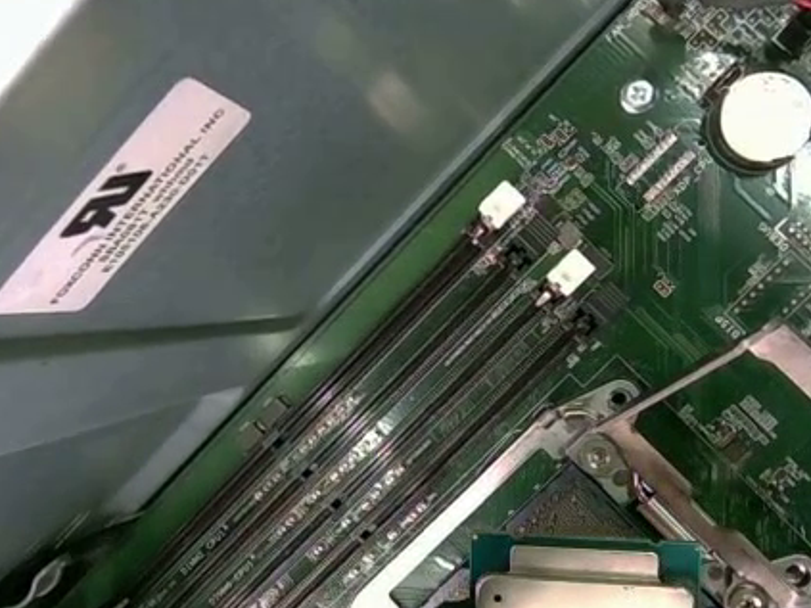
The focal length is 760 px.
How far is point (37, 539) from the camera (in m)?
0.165
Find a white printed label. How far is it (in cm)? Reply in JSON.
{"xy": [196, 123], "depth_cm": 7.3}
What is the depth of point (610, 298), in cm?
15.8
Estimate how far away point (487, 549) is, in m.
0.149
